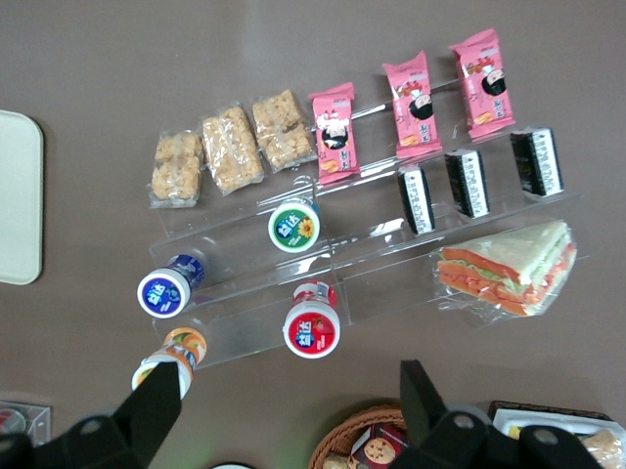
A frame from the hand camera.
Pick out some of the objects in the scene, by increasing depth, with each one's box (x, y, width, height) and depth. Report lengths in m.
1. wrapped sandwich: [436, 221, 141, 95], 0.324 m
2. white plastic bottle: [137, 254, 67, 65], 0.423 m
3. pink snack package: [450, 28, 64, 112], 0.460 m
4. pink snack package: [382, 51, 60, 107], 0.466 m
5. pink snack package: [309, 83, 51, 102], 0.477 m
6. white tray: [0, 110, 43, 175], 0.556 m
7. clear plastic container: [156, 162, 161, 76], 0.572 m
8. clear plastic tiered tray: [150, 82, 436, 286], 0.581 m
9. clear plastic container: [150, 208, 181, 97], 0.586 m
10. brown wicker basket: [308, 405, 98, 64], 0.621 m
11. clear plastic container: [0, 401, 51, 46], 0.647 m

